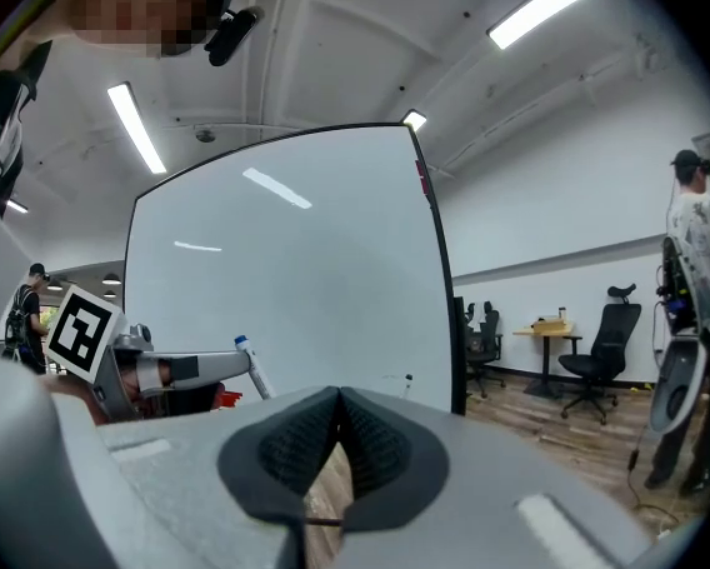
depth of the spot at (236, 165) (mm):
503
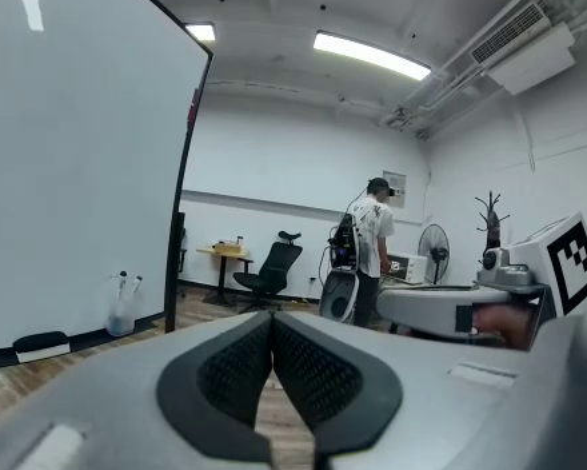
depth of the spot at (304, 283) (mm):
3027
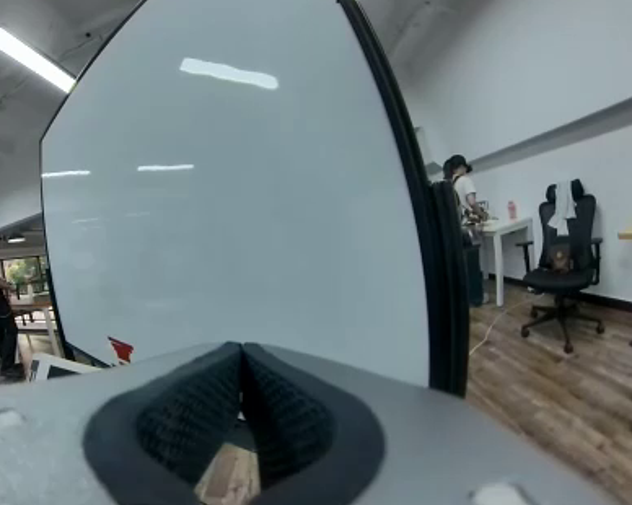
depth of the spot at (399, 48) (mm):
2535
